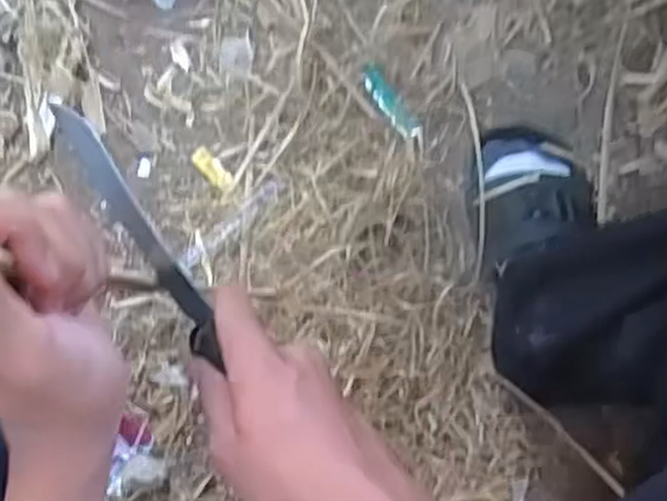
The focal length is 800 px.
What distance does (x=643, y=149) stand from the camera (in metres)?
0.851

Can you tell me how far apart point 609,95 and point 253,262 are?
369 millimetres

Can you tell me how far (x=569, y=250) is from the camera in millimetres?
683

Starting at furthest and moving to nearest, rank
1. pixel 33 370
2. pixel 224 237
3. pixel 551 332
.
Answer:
pixel 224 237
pixel 551 332
pixel 33 370

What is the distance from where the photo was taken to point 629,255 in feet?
2.003

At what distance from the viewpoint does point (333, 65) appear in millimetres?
870

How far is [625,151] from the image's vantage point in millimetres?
854

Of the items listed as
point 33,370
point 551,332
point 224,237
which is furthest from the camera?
point 224,237

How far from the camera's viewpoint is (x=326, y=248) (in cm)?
81.7

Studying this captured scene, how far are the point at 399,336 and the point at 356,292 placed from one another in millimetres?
60

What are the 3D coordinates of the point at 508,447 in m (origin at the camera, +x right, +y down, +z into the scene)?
(0.162, 0.189, 0.790)

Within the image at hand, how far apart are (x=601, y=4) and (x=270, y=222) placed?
373 millimetres

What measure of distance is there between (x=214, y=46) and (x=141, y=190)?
16.7 cm

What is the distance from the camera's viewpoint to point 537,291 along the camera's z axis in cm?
71.2

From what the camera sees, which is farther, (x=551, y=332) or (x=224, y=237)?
(x=224, y=237)

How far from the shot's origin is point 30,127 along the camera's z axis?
84.9cm

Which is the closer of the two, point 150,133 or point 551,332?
point 551,332

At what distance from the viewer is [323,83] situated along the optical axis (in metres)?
0.860

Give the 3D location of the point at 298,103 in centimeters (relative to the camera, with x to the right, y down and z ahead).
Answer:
(-4.1, -14.5, 85.4)

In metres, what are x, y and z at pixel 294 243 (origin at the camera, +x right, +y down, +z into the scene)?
(-0.041, -0.005, 0.822)

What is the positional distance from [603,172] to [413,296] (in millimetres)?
214

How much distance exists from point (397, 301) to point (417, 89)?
0.708 feet

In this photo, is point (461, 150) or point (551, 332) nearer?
point (551, 332)
